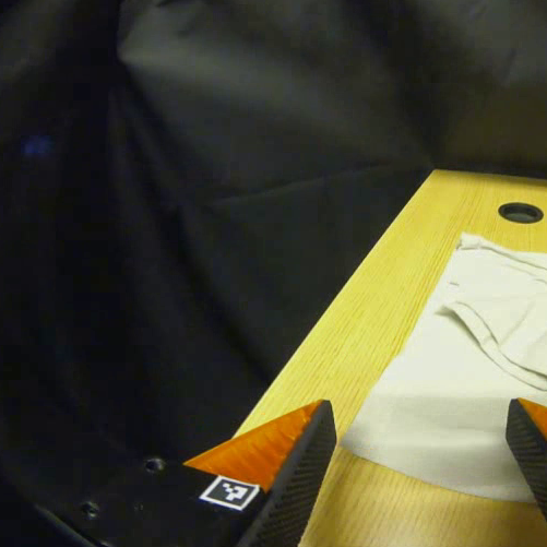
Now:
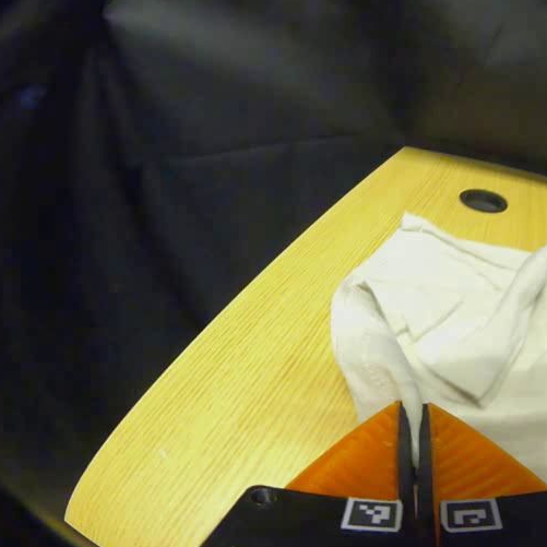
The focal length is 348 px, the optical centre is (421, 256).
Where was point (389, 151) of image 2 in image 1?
[421, 175]
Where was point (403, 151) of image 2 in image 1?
[434, 174]
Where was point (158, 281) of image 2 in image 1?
[206, 319]
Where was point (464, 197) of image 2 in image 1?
[502, 211]
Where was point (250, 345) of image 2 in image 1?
[342, 365]
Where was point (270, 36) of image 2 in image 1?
[294, 74]
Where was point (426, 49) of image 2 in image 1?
[446, 75]
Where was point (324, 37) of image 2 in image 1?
[347, 71]
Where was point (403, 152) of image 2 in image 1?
[434, 175]
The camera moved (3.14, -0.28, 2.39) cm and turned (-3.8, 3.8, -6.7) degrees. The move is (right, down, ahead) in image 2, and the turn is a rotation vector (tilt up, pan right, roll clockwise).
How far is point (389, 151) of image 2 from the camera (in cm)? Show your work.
Same point in image 1: (421, 175)
Lens distortion: too large to triangulate
Estimated depth ≈ 46.4 cm
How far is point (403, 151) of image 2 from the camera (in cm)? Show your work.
Same point in image 1: (434, 174)
Lens distortion: too large to triangulate
Estimated depth ≈ 47.9 cm
